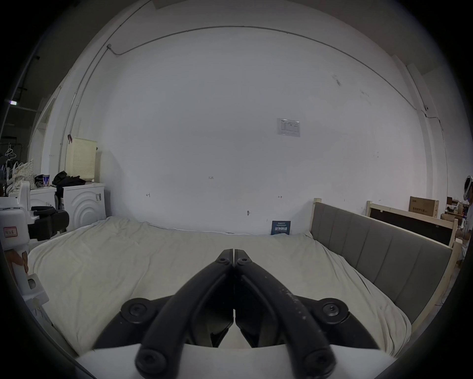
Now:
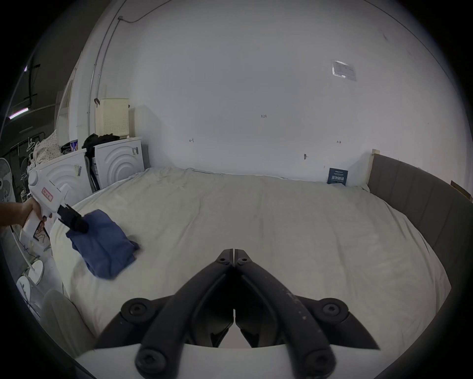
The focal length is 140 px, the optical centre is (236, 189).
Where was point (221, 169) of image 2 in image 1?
[174, 224]
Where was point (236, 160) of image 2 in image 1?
[186, 217]
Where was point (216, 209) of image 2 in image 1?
[162, 266]
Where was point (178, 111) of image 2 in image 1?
[138, 165]
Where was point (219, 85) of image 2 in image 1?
[174, 146]
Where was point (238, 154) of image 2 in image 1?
[188, 211]
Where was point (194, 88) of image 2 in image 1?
[153, 145]
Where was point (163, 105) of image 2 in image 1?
[126, 156]
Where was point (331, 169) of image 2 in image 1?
[274, 222]
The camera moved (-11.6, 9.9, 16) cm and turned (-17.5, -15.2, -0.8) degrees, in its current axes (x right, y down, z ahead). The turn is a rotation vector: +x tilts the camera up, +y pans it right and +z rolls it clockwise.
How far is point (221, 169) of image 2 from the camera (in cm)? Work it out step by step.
Match in image 1: (174, 224)
Lens distortion: too large to triangulate
Estimated depth ≈ 121.3 cm
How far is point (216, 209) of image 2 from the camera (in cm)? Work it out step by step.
Match in image 1: (162, 266)
Lens distortion: too large to triangulate
Estimated depth ≈ 56.9 cm
